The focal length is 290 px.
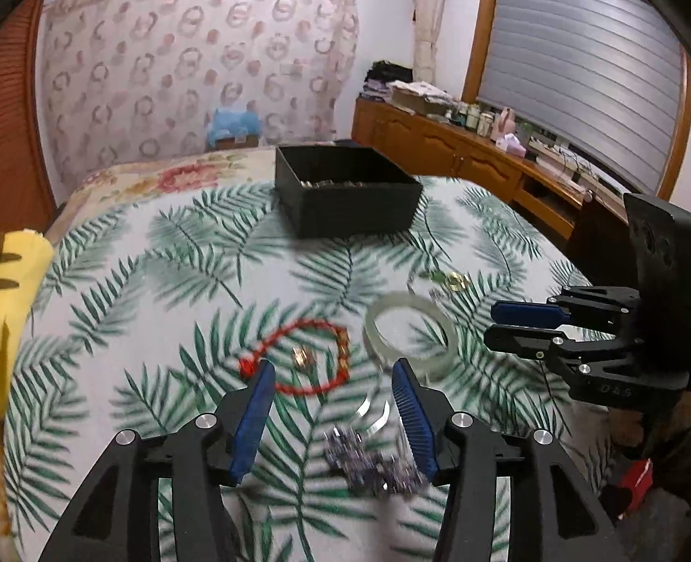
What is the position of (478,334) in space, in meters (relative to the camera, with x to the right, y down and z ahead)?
(0.109, 0.043, 0.214)

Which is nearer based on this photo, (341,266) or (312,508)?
(312,508)

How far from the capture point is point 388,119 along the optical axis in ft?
5.961

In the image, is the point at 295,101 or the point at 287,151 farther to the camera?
the point at 295,101

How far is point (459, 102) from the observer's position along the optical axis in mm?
1596

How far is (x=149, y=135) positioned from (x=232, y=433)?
2174 millimetres

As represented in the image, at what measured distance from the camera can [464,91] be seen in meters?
1.600

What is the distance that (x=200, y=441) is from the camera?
0.205 feet

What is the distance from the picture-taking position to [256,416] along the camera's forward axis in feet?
0.283

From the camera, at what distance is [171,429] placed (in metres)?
0.123

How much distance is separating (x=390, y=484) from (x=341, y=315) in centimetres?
12.1

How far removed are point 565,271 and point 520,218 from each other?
13.6cm

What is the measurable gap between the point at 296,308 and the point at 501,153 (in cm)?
145.0

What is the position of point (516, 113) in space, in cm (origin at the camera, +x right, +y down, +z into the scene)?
(112.8, -110.7, 138.9)

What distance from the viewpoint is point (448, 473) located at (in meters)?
0.061

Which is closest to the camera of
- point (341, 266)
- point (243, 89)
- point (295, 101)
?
point (341, 266)

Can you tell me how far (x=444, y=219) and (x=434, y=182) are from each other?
5.23 inches

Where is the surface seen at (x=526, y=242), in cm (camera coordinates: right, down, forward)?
(26.8, -5.9, 36.0)

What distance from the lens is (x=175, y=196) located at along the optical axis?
0.301 m

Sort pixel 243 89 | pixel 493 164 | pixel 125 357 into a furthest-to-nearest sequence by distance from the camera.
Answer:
1. pixel 243 89
2. pixel 493 164
3. pixel 125 357

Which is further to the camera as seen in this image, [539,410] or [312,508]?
[539,410]

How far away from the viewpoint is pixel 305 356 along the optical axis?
0.176m

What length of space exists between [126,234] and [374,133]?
210.7cm
